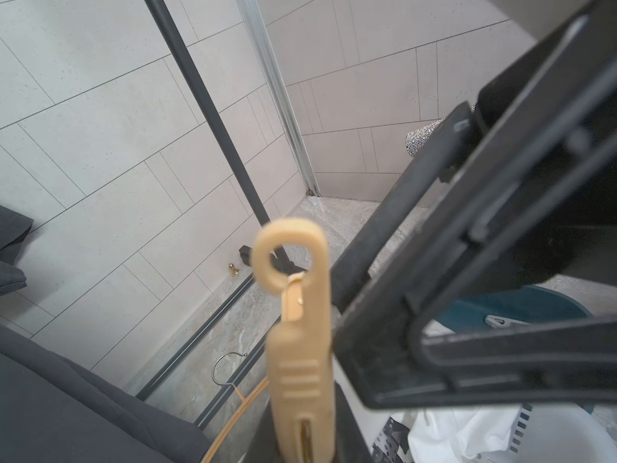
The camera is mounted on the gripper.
Find the depth of the surface at 149,390.
Answer:
49 cm
What's the distance from my viewpoint to the surface at 335,429?
Answer:
7 cm
Which object, the surface at 391,73 or the surface at 250,232, has more distance to the camera?
Answer:
the surface at 250,232
depth of the surface at 231,47
Answer:
63 cm
Between the surface at 574,419 and the surface at 414,85, how much farther out is the latter?
Answer:
33 cm
